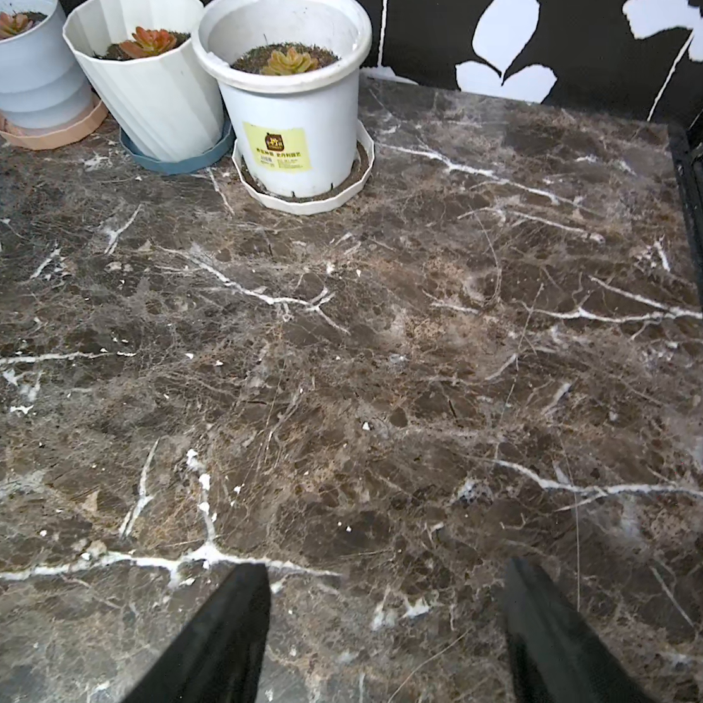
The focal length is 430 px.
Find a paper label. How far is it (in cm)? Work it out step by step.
Location: (279, 145)
Endpoints: (250, 145), (307, 151)
Size in the image = √((307 - 250)² + (151 - 145)²) = 57 px
Actual size ≈ 6.0 cm
Distance from the camera = focal length · actual size / size in the image = 430 · 6.0 / 57 = 45.3 cm
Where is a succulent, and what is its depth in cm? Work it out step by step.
Location: (152, 43)
Endpoints: (119, 45), (174, 36)
Size in the image = √((174 - 119)² + (45 - 36)²) = 56 px
Actual size ≈ 5.7 cm
Distance from the camera = focal length · actual size / size in the image = 430 · 5.7 / 56 = 43.8 cm
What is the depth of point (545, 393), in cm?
39.7
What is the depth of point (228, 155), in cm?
52.8
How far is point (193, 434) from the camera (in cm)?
36.5
